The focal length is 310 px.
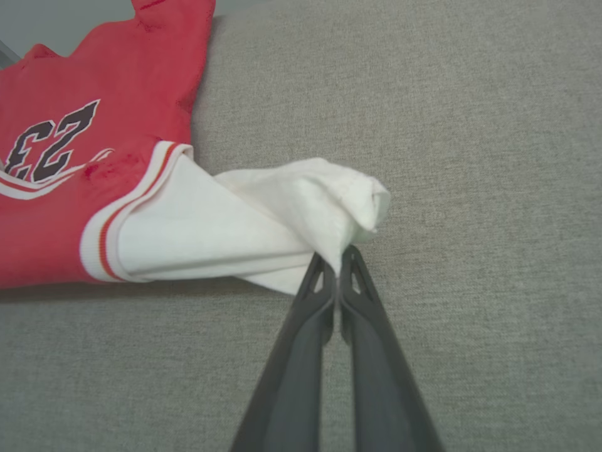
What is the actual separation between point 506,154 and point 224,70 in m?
0.215

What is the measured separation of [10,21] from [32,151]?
23.14 inches

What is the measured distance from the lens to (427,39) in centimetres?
20.8

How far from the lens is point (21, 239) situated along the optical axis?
0.540 feet

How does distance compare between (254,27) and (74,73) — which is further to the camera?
(74,73)

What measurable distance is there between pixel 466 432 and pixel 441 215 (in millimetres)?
92

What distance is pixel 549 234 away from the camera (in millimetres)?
131

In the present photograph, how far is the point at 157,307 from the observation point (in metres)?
0.172

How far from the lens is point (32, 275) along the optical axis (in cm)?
16.6

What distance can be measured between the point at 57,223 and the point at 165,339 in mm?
79

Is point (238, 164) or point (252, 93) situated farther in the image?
point (252, 93)

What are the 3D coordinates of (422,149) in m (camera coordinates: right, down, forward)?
(0.068, -0.043, 0.166)

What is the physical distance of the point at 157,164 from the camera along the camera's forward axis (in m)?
0.156

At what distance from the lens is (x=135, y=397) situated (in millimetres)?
158

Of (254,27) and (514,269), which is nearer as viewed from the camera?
(514,269)

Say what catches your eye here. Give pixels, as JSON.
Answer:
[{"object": "garment", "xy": [38, 189]}]

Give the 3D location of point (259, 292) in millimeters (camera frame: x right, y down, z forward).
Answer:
(-21, 34, 158)

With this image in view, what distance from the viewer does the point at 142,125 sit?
228 millimetres
